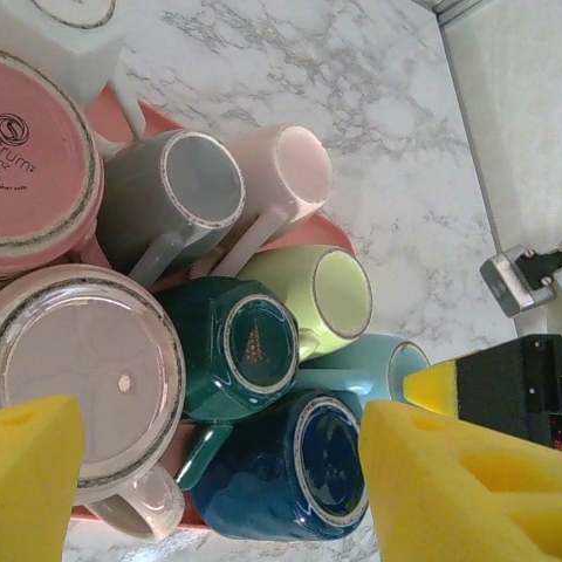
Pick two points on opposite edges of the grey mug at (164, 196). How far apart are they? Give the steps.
Physical span ≈ 6.7 cm
Edges: (134, 142), (197, 257)
Span in pixels = √((197 - 134)² + (257 - 142)²) = 131 px
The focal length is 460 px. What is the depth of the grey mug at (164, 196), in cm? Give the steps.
Distance from the camera = focal length · physical span / span in pixels = 460 · 6.7 / 131 = 23.5 cm
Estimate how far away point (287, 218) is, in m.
0.282
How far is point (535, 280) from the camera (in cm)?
29.0
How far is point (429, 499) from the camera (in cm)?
6.6
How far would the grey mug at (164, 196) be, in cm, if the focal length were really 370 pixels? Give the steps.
Distance from the camera = focal length · physical span / span in pixels = 370 · 6.7 / 131 = 18.9 cm
